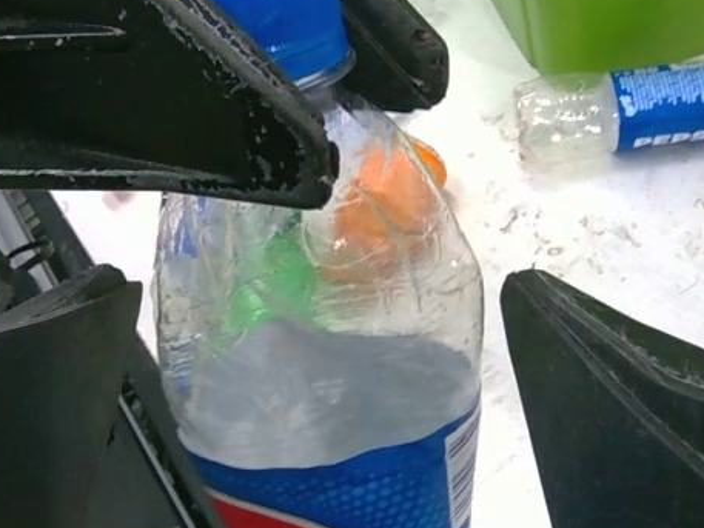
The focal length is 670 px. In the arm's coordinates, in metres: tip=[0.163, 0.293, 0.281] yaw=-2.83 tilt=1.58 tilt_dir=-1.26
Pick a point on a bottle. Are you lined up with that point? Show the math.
Bottle: pixel (319, 302)
Spot straight below the gripper: (317, 279)
Offset right in the image: about 0.011 m
Offset up in the image: about -0.027 m
Image right, in the arm's axes = (cos(yaw), sin(yaw)) = (cos(-2.83), sin(-2.83)) = (-0.952, -0.307)
Image up, in the arm's axes = (-sin(yaw), cos(yaw)) = (0.307, -0.952)
Move = offset right * image right + offset up * image up = 0.011 * (-0.952, -0.307) + (-0.027) * (0.307, -0.952) = (-0.019, 0.022) m
New position = tip + move = (0.163, 0.293) + (-0.019, 0.022) = (0.144, 0.315) m
Length of the move = sqrt((-0.019)^2 + 0.022^2) = 0.029 m
Lined up (within 0.02 m)? 0.029 >= 0.02, so no
